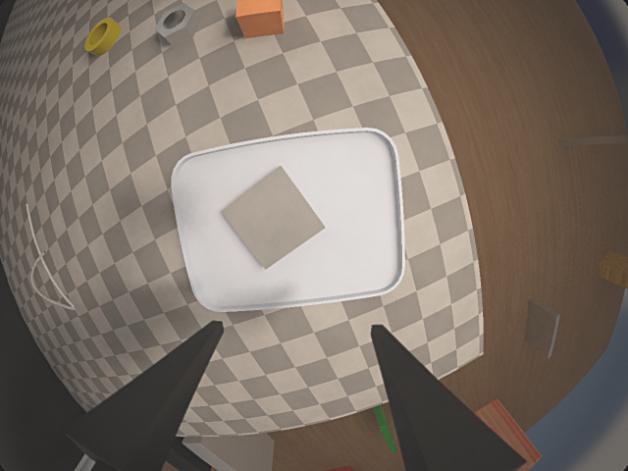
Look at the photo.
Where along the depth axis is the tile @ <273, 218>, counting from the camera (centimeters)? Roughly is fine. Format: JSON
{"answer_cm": 19}

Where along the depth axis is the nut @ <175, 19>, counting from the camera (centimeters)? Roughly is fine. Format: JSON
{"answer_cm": 14}

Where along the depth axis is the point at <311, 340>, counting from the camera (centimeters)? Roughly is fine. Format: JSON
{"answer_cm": 22}

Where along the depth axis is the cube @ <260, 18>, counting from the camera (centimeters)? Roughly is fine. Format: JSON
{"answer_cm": 14}

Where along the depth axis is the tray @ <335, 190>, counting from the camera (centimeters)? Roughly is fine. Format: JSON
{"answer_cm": 19}

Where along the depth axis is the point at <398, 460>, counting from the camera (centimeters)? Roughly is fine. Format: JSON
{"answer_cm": 160}

